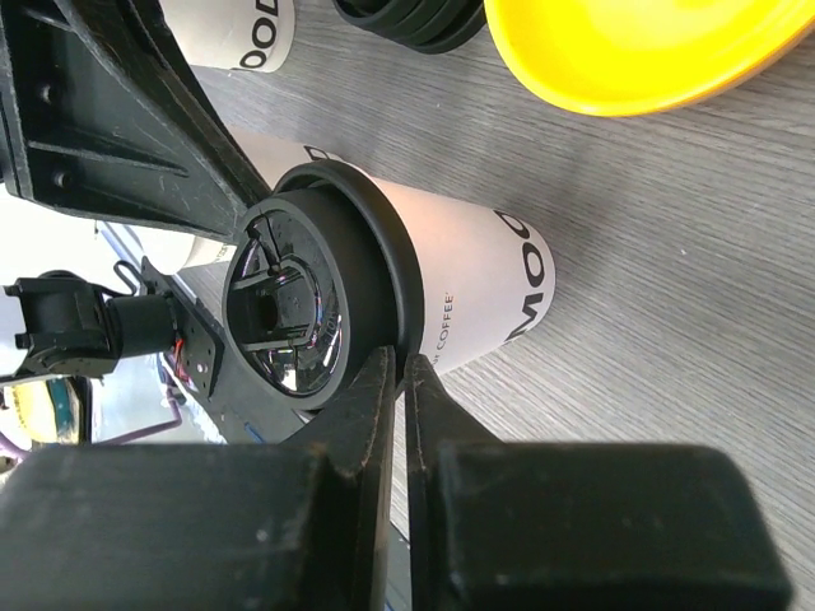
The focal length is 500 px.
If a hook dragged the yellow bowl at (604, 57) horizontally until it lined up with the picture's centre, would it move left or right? Left
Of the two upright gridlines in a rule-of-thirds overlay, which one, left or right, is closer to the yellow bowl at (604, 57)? Right
